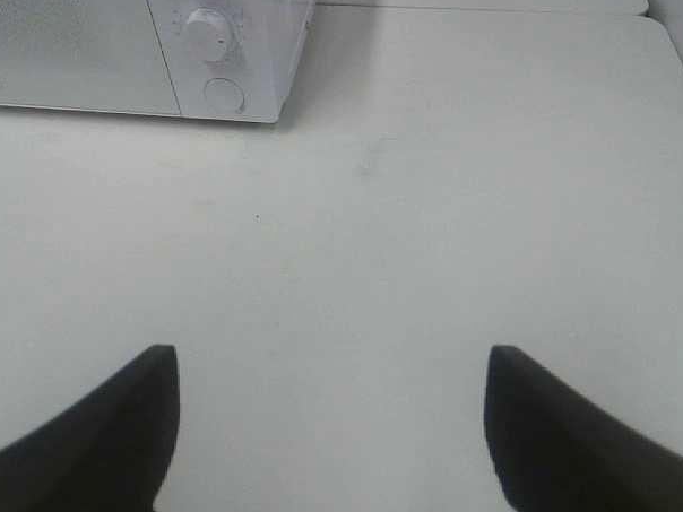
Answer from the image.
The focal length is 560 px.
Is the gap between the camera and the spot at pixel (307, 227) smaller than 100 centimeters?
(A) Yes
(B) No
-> A
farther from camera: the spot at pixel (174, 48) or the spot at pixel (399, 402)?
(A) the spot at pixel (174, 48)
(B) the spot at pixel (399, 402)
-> A
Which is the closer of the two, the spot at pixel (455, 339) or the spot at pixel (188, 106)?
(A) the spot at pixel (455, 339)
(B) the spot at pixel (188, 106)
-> A
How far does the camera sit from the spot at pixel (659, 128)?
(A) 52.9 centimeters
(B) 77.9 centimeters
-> A
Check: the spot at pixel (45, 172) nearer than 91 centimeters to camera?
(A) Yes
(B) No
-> A
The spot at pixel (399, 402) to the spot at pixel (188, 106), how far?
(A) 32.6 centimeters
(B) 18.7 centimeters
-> A
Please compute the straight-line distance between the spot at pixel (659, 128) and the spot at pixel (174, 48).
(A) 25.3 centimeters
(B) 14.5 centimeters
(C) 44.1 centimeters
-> C
